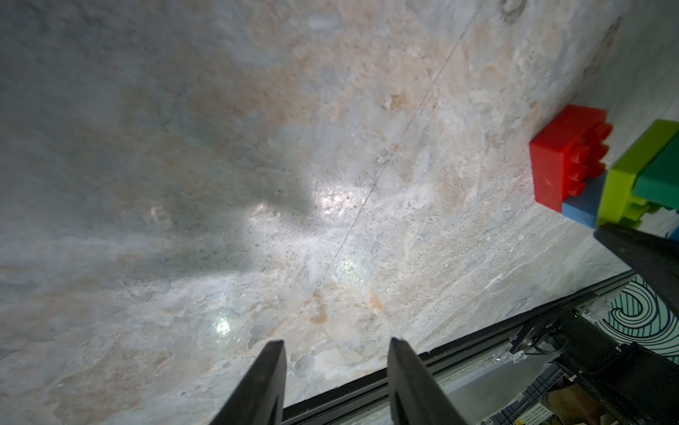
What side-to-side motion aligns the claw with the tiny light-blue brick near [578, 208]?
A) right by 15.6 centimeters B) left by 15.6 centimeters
A) right by 15.6 centimeters
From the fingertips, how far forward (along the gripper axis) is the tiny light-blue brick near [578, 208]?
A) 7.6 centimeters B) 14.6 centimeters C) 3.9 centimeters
A) 7.6 centimeters
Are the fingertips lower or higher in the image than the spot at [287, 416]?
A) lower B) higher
B) higher
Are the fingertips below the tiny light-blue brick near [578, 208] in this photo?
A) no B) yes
B) yes
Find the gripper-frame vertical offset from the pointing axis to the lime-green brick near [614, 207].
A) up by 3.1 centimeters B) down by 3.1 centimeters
A) up by 3.1 centimeters
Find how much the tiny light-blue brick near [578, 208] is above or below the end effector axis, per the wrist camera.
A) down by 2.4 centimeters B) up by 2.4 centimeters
B) up by 2.4 centimeters
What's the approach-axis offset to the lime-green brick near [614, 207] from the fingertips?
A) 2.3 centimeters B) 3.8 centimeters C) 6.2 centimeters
C) 6.2 centimeters
